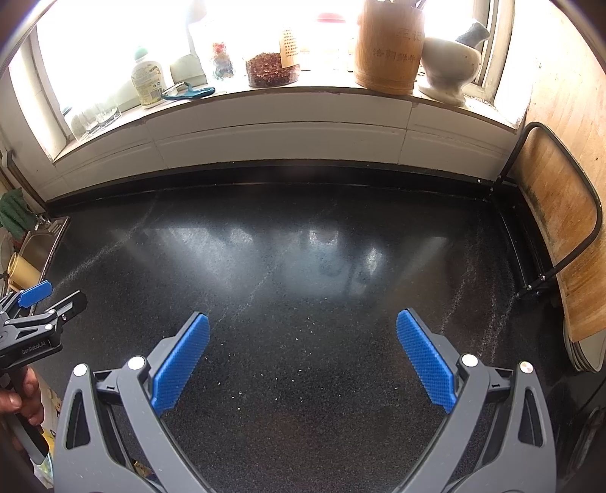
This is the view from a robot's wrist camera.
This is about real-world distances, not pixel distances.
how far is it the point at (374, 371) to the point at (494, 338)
Estimated: 0.196 meters.
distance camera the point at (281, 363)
Depth: 0.248 meters.
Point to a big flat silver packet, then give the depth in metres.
I can't answer that: there isn't a big flat silver packet in the photo.
